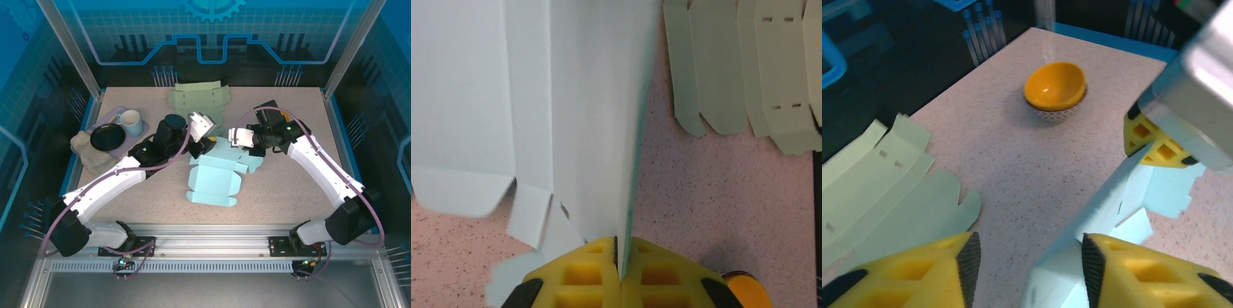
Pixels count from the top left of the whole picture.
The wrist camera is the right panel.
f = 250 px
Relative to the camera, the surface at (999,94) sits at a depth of fifty-seven centimetres.
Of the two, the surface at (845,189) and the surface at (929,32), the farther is the surface at (929,32).
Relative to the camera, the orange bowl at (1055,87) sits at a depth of forty-nine centimetres.
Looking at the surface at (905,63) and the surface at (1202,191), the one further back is the surface at (905,63).
